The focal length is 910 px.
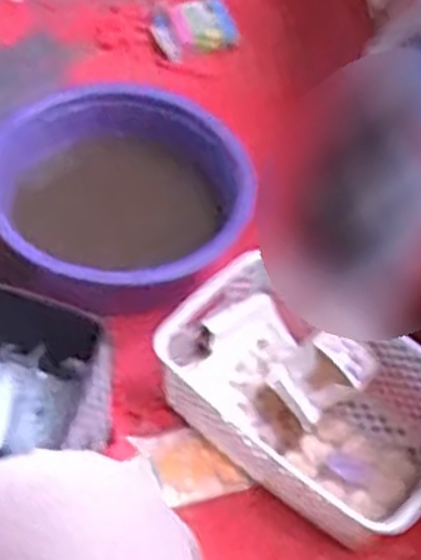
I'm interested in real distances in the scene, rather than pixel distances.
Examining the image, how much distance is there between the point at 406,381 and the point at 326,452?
0.371 ft

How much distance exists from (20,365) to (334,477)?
0.325m

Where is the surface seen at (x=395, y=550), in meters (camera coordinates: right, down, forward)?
(0.183, 0.266, 0.874)

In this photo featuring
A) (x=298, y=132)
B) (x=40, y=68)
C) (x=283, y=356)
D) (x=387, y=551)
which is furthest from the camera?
(x=40, y=68)

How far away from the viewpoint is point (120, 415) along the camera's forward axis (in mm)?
918

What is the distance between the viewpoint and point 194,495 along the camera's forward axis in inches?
35.02

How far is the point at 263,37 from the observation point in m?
1.580

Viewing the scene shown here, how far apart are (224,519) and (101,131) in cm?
49.7

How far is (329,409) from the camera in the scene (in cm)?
94.8

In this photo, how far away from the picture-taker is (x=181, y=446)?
91.4cm

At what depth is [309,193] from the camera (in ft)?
3.613

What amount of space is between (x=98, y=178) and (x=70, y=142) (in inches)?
2.16

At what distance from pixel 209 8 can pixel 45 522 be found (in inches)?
43.54

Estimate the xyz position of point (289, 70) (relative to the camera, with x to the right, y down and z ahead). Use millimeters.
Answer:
(130, -343, 1572)

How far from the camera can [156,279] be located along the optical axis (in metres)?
0.938

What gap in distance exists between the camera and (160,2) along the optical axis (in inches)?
58.88

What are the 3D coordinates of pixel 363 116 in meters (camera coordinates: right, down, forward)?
(0.167, -0.176, 1.035)

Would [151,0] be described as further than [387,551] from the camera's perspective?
Yes

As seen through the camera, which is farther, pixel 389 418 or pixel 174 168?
pixel 174 168

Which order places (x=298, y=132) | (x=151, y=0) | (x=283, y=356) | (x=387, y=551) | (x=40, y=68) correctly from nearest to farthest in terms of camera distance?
(x=387, y=551), (x=283, y=356), (x=298, y=132), (x=40, y=68), (x=151, y=0)

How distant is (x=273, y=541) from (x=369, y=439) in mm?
151

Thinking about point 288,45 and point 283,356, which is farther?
point 288,45

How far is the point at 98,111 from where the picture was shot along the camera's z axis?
1.104 m
